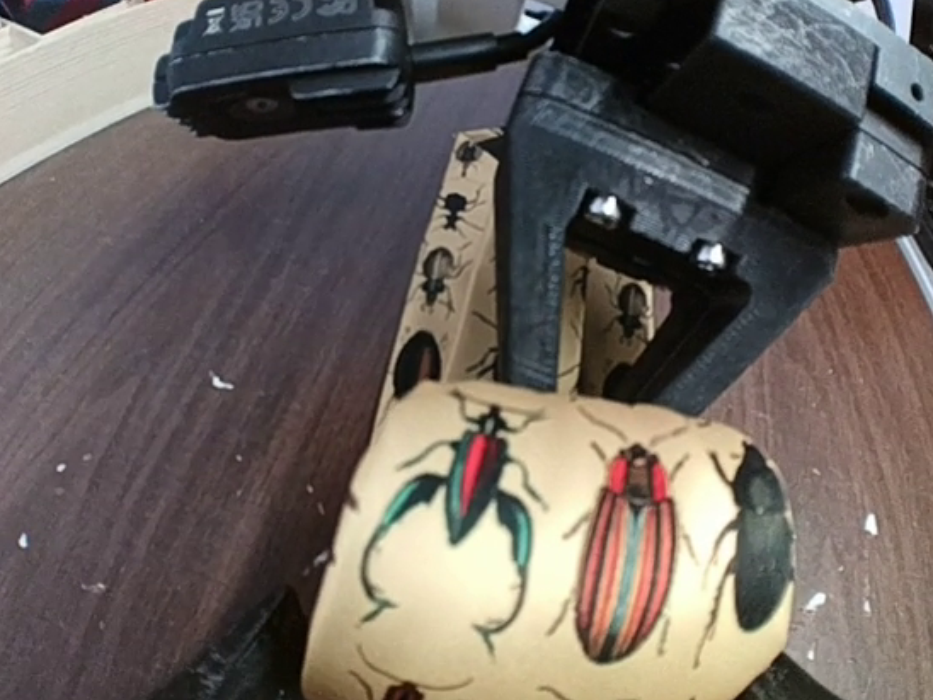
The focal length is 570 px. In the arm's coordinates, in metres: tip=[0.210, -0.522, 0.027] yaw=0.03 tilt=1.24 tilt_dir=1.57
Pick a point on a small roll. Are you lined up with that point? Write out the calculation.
Small roll: pixel (550, 556)
Spot straight below the gripper: (486, 642)
Offset right in the image ≈ 0.002 m
Offset up in the image ≈ -0.006 m (as if seen from straight overhead; perspective puts the point's pixel above the landing spot)
Image right, in the arm's axes = (cos(yaw), sin(yaw)) = (cos(0.03), sin(0.03)) = (1.000, 0.030)
Image up, in the arm's axes = (-sin(yaw), cos(yaw)) = (-0.030, 1.000)
Move = offset right × image right + offset up × image up = 0.002 × (1.000, 0.030) + (-0.006) × (-0.030, 1.000) = (0.002, -0.006) m
Target = tip + move = (0.210, -0.522) + (0.002, -0.006) = (0.212, -0.528) m
Distance to move = √(0.002² + (-0.006)²) = 0.006 m
Lined up (within 0.02 m)? 0.006 < 0.02, so yes
